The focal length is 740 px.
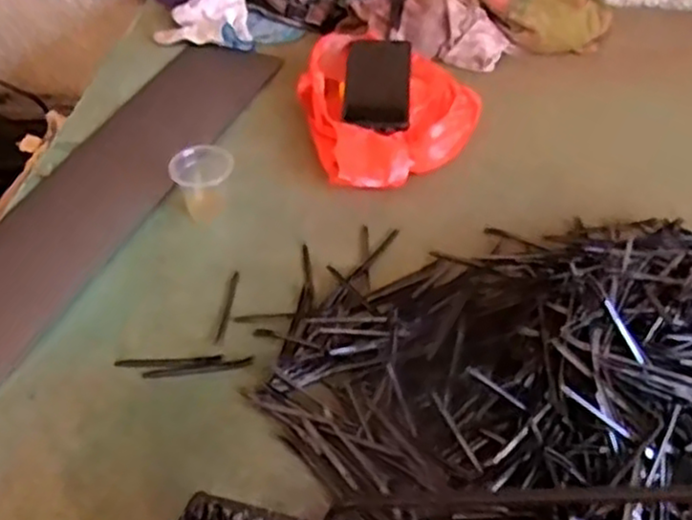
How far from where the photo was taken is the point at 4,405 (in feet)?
2.020

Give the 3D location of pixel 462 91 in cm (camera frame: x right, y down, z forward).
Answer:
(13.2, -19.1, 83.6)

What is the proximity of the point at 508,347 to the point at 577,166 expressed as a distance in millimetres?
328

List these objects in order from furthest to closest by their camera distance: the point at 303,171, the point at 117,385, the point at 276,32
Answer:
the point at 276,32 > the point at 303,171 > the point at 117,385

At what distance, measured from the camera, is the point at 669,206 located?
771mm

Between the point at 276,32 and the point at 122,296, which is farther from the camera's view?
the point at 276,32

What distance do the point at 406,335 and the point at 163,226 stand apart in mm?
283

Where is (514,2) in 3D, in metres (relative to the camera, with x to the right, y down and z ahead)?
(0.217, -0.332, 0.950)

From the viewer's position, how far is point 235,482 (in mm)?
563

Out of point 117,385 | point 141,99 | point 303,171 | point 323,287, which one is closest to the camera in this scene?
point 117,385

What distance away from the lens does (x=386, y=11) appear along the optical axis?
930mm

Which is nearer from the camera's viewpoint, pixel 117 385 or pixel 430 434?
pixel 430 434

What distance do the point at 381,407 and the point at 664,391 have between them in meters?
0.212

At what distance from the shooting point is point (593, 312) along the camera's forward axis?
54.3 centimetres

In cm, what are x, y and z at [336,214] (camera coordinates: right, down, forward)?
(-1.0, -4.8, 77.4)

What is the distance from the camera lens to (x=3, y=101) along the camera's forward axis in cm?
138.3

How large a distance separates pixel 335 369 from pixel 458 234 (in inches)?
8.29

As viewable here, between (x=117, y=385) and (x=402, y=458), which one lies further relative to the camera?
(x=117, y=385)

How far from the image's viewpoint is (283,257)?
730 millimetres

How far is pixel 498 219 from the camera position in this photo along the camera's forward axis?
0.774 meters

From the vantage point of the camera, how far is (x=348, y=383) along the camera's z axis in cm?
62.3

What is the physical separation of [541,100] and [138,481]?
65.2 centimetres

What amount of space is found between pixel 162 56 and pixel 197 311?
0.469 meters
